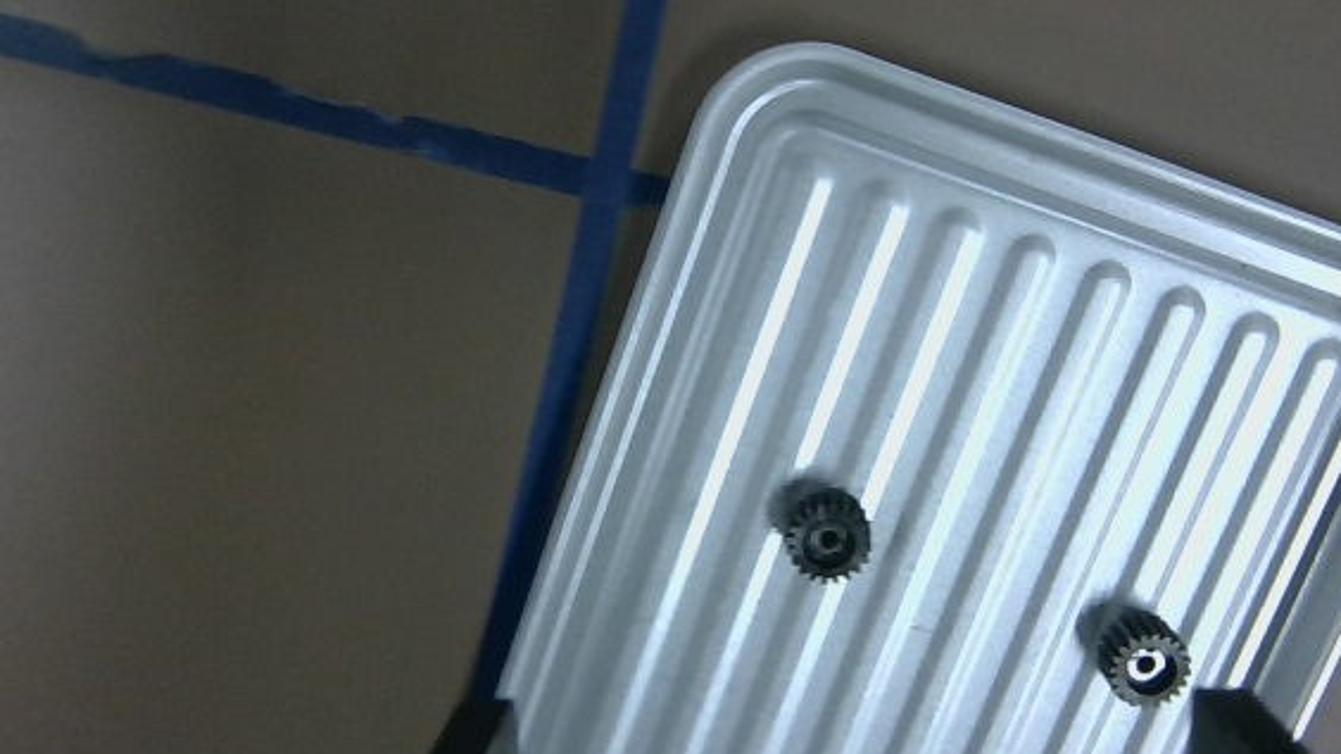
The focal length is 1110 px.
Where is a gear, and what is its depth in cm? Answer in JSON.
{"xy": [826, 533], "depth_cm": 28.4}
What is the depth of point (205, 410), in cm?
28.4
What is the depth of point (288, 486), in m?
0.288
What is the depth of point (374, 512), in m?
0.289
